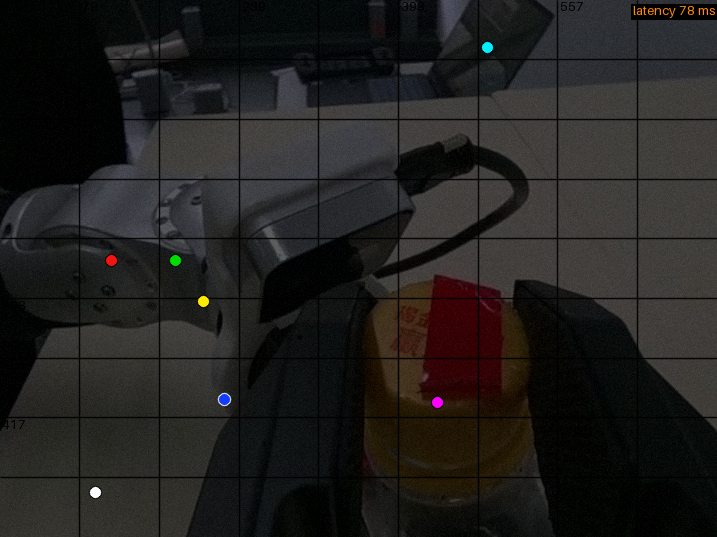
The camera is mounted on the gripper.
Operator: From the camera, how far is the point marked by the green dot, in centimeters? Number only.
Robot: 22.3
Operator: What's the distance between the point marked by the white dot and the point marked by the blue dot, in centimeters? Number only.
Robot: 16.0
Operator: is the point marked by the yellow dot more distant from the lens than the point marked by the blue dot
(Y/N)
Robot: Y
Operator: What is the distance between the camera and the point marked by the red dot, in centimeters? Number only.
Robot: 22.6
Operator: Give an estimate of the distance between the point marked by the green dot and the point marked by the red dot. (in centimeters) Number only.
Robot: 2.5
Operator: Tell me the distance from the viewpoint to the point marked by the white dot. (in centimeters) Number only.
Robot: 30.2
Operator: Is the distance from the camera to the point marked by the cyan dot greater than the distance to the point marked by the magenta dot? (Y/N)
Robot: Y
